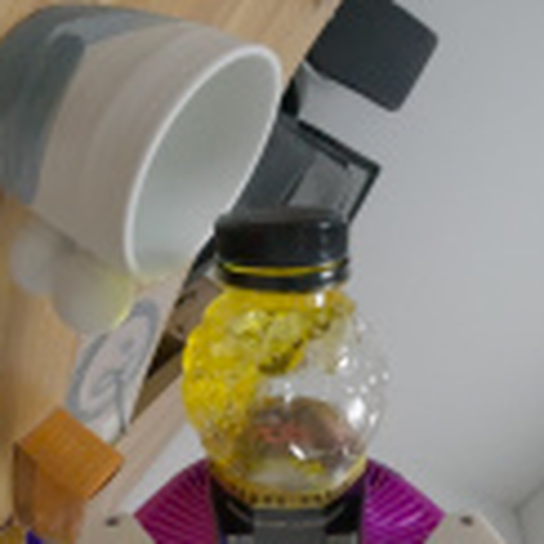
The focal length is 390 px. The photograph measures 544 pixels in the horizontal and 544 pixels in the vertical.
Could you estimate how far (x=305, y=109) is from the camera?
141.1cm

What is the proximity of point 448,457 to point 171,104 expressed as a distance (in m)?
2.009

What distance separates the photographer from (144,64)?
84mm

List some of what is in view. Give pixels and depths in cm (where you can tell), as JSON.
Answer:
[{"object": "big white mug", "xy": [127, 118], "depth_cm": 8.2}, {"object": "bottle", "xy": [292, 416]}]

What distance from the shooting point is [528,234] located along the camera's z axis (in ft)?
4.321

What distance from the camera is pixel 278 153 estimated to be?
96.8 cm

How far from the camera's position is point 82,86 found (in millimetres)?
85

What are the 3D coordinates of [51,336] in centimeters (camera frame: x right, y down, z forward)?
(-15.7, 4.2, 24.1)

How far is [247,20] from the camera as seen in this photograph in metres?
0.245

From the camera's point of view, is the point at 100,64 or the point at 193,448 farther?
the point at 193,448

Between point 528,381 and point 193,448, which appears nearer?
point 193,448

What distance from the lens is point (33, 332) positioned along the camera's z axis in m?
0.215

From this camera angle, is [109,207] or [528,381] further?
[528,381]

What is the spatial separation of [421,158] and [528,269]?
2.087 feet

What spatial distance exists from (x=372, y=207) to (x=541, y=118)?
833mm

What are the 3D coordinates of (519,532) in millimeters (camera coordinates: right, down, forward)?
(1350, 1395, 1426)

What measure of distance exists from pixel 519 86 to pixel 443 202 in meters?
0.618

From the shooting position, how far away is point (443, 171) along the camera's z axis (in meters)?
1.350
